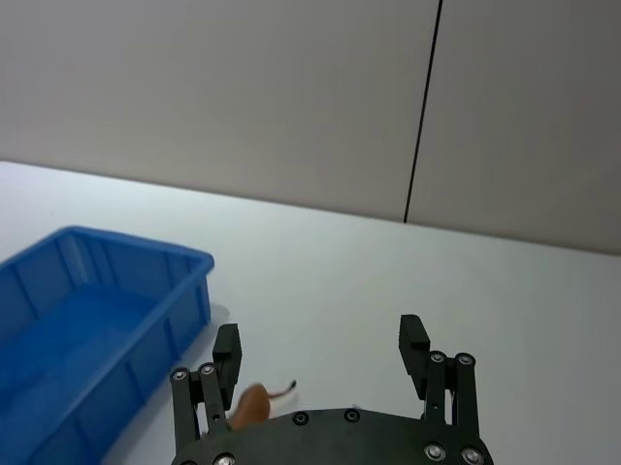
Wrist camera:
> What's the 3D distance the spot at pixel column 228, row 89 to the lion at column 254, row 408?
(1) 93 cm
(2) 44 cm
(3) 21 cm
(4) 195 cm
2
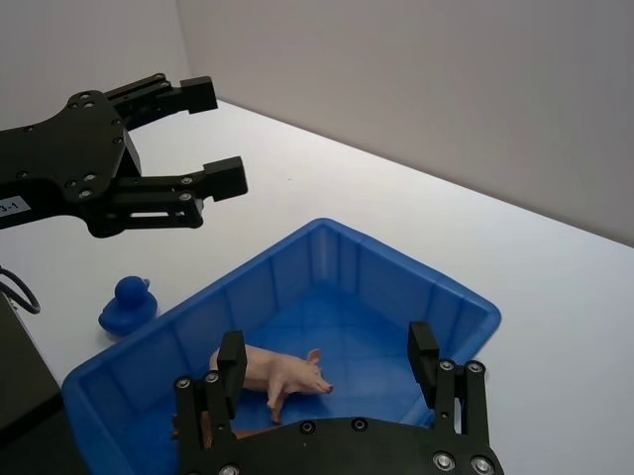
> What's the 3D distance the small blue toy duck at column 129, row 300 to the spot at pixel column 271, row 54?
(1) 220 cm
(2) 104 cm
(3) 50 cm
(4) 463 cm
3
